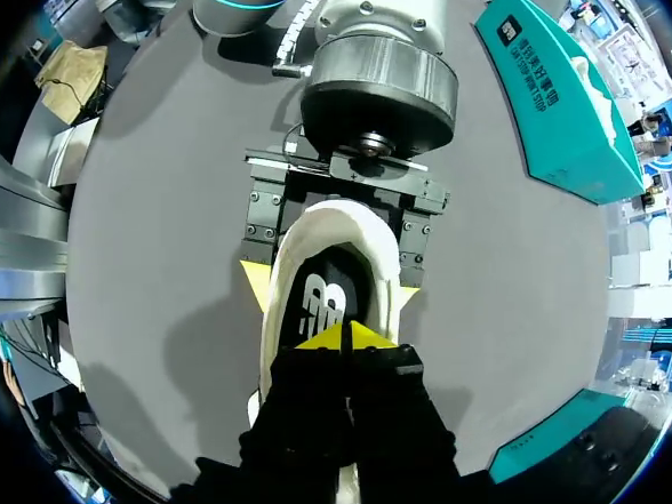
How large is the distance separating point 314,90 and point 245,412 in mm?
254

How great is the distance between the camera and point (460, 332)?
214 mm

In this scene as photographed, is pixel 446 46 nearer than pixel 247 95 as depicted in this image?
No

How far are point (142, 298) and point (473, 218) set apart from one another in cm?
35.0

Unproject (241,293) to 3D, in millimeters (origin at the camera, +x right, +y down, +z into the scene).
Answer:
(-80, 36, 194)

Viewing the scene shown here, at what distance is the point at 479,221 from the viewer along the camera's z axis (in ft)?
0.74

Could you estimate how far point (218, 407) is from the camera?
0.598 feet

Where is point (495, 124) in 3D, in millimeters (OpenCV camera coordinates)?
(215, -170, 241)

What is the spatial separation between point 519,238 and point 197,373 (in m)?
0.38

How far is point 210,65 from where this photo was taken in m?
0.20

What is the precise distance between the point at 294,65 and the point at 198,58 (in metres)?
0.21

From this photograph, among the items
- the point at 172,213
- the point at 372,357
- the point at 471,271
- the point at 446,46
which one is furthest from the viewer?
the point at 446,46

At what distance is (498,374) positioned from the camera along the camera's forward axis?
216mm

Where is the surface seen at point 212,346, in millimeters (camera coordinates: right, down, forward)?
(-112, 87, 187)

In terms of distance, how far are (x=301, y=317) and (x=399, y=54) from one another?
0.15m

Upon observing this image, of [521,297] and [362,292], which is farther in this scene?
[521,297]

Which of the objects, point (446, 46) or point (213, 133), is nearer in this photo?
point (213, 133)

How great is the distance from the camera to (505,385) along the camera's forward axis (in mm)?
216

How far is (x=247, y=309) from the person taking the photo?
0.636 ft

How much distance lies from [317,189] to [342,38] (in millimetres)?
146

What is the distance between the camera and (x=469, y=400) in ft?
0.69

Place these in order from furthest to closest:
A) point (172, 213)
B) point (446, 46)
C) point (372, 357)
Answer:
point (446, 46)
point (172, 213)
point (372, 357)

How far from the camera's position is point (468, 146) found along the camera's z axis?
0.23 meters
